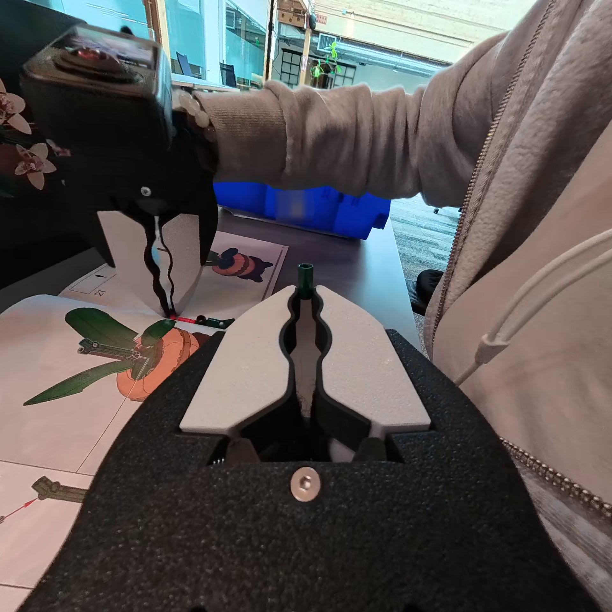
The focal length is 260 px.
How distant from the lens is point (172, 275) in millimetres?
205

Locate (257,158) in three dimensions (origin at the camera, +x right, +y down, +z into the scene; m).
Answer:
(-0.048, -0.144, 0.250)

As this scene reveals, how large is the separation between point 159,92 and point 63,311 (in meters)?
0.188

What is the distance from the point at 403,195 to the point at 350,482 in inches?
13.46

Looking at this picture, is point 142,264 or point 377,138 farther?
point 377,138

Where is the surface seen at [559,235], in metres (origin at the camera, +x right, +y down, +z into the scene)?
(0.135, -0.038, 0.137)

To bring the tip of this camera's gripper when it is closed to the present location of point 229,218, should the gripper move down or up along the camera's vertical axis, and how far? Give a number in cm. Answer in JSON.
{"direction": "up", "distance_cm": 13.5}

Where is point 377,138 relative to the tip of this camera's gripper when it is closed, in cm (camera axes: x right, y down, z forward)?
(7.6, -16.8, 12.6)

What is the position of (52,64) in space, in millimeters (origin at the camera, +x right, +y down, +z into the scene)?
(-84, -80, 85)

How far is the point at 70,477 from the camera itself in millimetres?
132

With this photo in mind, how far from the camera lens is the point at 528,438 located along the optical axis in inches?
4.91

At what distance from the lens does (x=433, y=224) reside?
307.8 cm

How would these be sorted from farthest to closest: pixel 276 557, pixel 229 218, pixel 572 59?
pixel 229 218, pixel 572 59, pixel 276 557

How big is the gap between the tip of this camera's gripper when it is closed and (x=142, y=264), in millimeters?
135

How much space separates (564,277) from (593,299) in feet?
0.136

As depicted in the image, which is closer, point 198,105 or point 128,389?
point 128,389

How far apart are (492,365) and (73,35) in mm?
270

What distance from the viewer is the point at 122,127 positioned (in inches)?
3.78

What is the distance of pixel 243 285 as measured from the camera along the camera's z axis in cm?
28.8

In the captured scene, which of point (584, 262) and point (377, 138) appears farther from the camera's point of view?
point (377, 138)

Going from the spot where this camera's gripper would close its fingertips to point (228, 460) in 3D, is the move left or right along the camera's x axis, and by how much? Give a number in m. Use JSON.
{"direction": "left", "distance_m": 0.018}

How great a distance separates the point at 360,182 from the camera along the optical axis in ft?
0.979

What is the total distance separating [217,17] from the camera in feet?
15.557

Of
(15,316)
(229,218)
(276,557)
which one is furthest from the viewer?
(229,218)

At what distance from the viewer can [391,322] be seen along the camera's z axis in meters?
0.290

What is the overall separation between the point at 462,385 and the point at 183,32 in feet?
21.977

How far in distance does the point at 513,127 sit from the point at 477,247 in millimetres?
75
